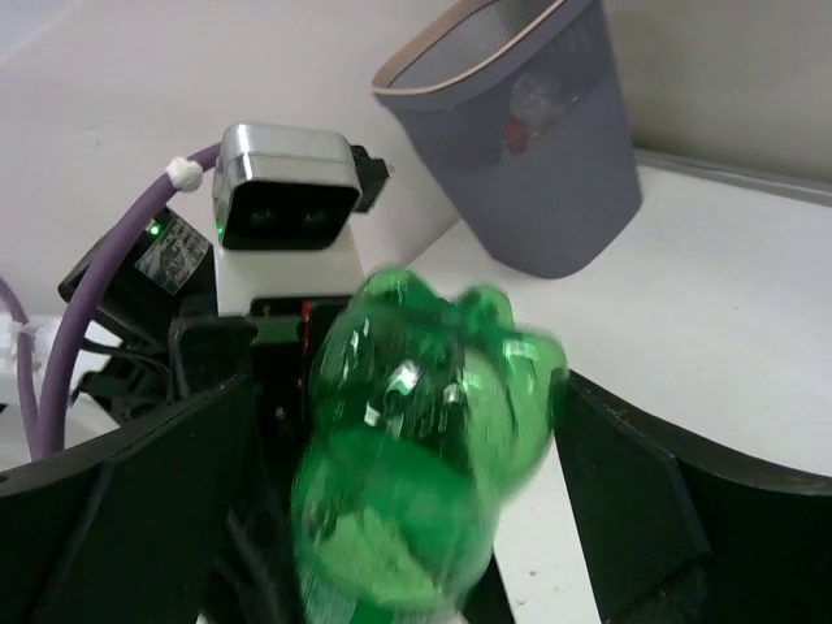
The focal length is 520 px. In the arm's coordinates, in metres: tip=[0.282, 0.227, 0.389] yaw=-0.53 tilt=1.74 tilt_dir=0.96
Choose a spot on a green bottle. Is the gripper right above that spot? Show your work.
Green bottle: at (437, 399)
Spot straight below the gripper: (400, 381)
Error right in the picture ≈ 0.017 m
Error up in the picture ≈ -0.021 m
Picture right, in the arm's axes = (cos(yaw), sin(yaw)) = (cos(-0.53), sin(-0.53)) = (0.863, -0.506)
Picture up, in the arm's axes = (-sin(yaw), cos(yaw)) = (0.506, 0.863)
Move = error right × picture right + error up × picture up = 0.017 × (0.863, -0.506) + (-0.021) × (0.506, 0.863) = (0.004, -0.027) m
Goal = tip + move = (0.282, 0.227) + (0.004, -0.027) = (0.286, 0.200) m
Length of the move = √(0.004² + (-0.027)²) = 0.027 m
Lined up (within 0.02 m)? 0.027 ≥ 0.02, so no
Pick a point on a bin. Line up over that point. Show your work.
Bin: at (503, 94)
Spot straight below the gripper: (400, 381)
Error right in the picture ≈ 0.060 m
Error up in the picture ≈ 0.416 m
Picture right, in the arm's axes = (cos(yaw), sin(yaw)) = (cos(-0.53), sin(-0.53)) = (0.863, -0.506)
Picture up, in the arm's axes = (-sin(yaw), cos(yaw)) = (0.506, 0.863)
Move = error right × picture right + error up × picture up = 0.060 × (0.863, -0.506) + 0.416 × (0.506, 0.863) = (0.262, 0.329) m
Goal = tip + move = (0.282, 0.227) + (0.262, 0.329) = (0.544, 0.556) m
Length of the move = √(0.262² + 0.329²) = 0.421 m
Lined up before the move (within 0.02 m)? 0.421 ≥ 0.02, so no
